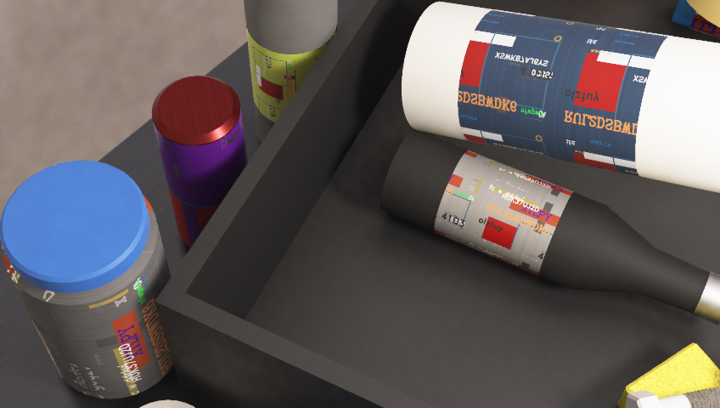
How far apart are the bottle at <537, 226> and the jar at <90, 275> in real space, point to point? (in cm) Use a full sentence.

The real-world distance between the bottle at <537, 226> and the jar at <90, 275> is approximately 28.6 centimetres.

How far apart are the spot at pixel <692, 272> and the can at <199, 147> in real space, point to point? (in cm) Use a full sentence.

The real-world distance between the spot at pixel <692, 272> and the can at <199, 147> is approximately 31.9 centimetres.

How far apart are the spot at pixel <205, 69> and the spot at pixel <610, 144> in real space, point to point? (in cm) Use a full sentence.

The real-world distance between the spot at pixel <205, 69> and the spot at pixel <610, 144> is approximately 79.0 centimetres.

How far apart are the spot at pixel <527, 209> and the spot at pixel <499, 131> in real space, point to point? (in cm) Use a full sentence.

The real-world distance between the spot at pixel <527, 209> and the spot at pixel <499, 131> is approximately 5.4 centimetres.

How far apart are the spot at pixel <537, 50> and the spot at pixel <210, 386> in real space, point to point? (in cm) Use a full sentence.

The real-world distance between the spot at pixel <537, 50> and the spot at pixel <210, 386> is approximately 28.5 centimetres.

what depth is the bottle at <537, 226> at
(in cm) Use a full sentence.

From the viewpoint of this photo, the bottle at <537, 226> is 70.0 centimetres away.

